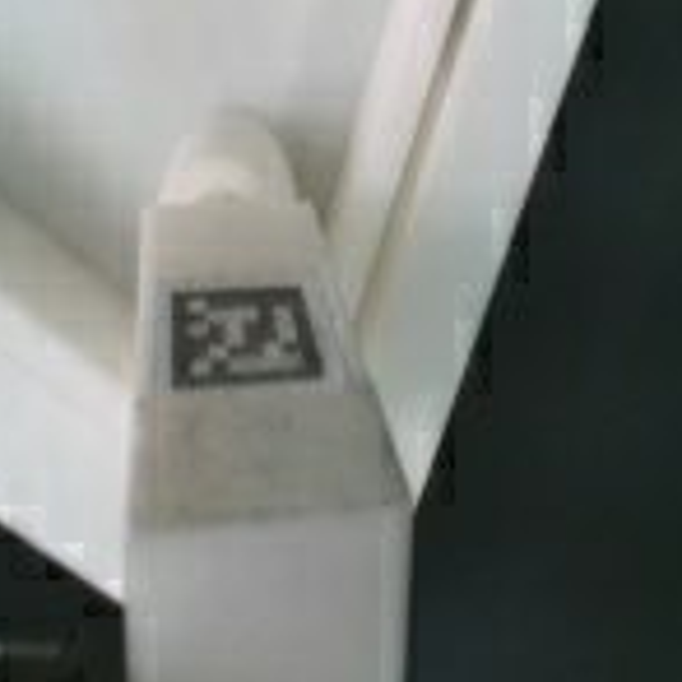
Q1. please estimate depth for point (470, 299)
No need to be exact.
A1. 15cm.

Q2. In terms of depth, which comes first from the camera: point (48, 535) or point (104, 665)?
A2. Point (48, 535).

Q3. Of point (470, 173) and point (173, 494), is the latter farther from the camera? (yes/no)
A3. No.

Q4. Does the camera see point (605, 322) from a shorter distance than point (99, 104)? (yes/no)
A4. No.

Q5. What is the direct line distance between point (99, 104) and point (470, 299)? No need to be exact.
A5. 8cm.

